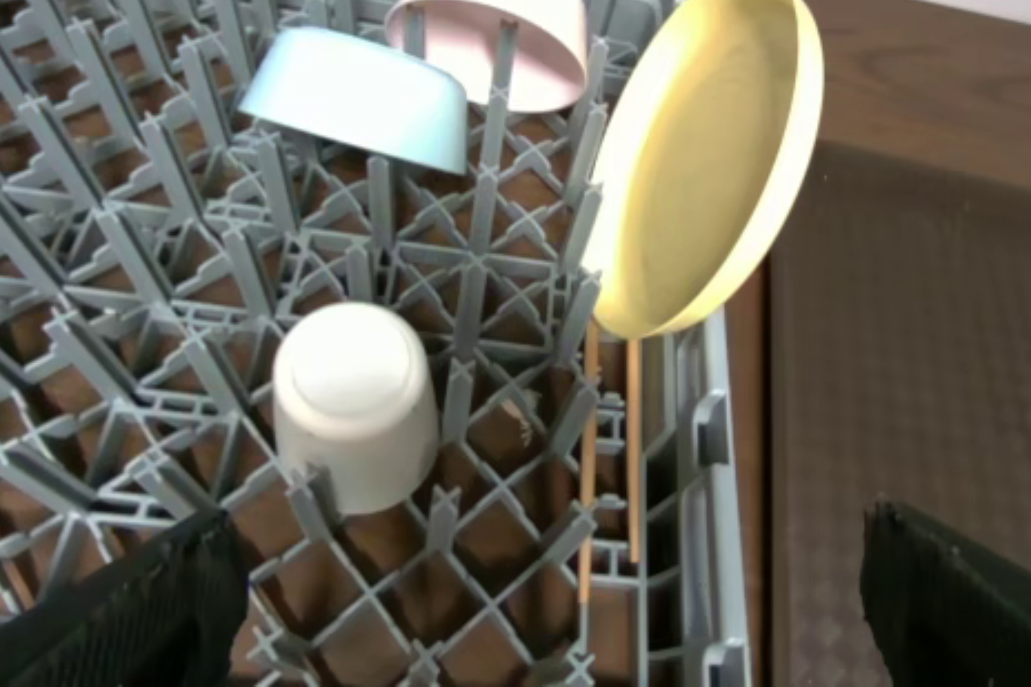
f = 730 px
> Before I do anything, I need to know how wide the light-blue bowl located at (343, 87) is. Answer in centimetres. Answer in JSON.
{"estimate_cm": 4.9}
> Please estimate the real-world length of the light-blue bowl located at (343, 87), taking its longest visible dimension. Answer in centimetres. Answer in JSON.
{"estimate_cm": 9.9}
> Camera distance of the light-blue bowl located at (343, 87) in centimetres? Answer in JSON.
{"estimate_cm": 32.8}
